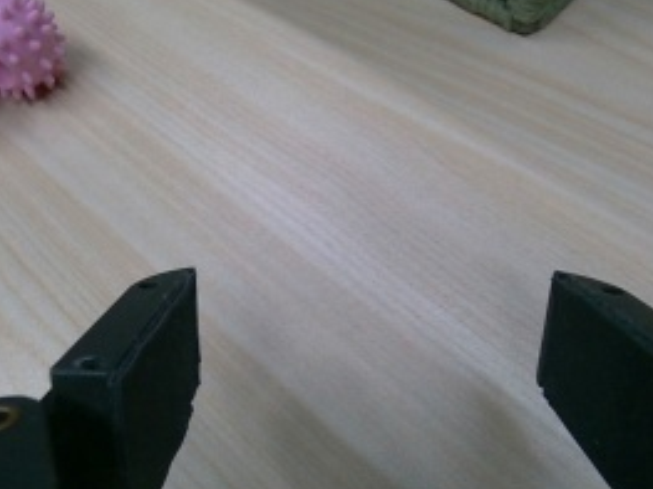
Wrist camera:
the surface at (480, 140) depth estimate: 15.4 cm
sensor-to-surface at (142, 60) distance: 18.0 cm
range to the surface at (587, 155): 14.9 cm
